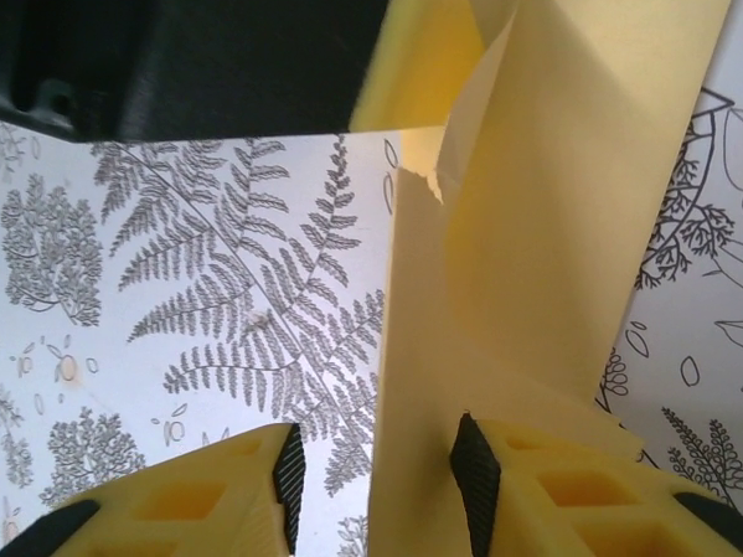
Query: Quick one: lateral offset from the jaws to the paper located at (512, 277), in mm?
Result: I need to move sideways to line up with the paper located at (512, 277), and the move is 29 mm right.
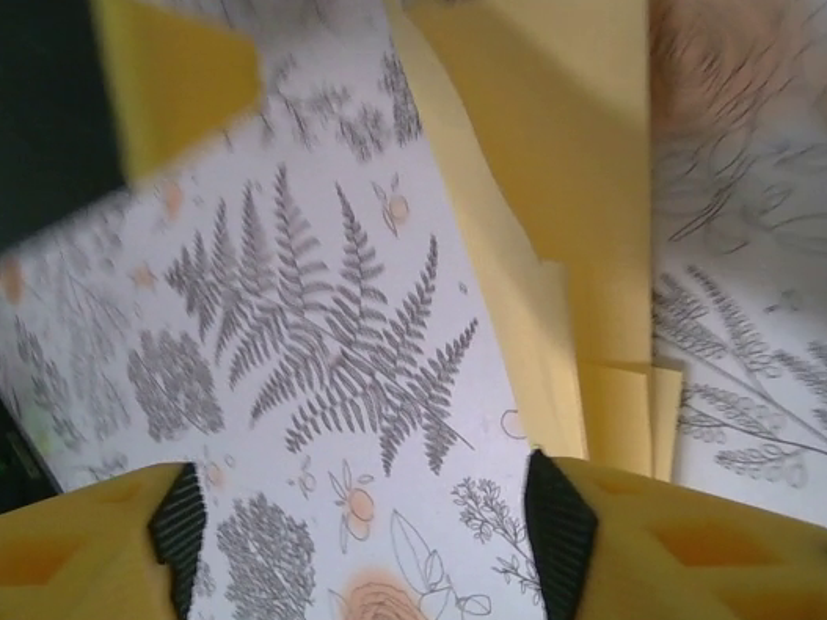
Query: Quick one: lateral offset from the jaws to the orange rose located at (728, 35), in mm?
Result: I need to move sideways to line up with the orange rose located at (728, 35), and the move is 83 mm right.
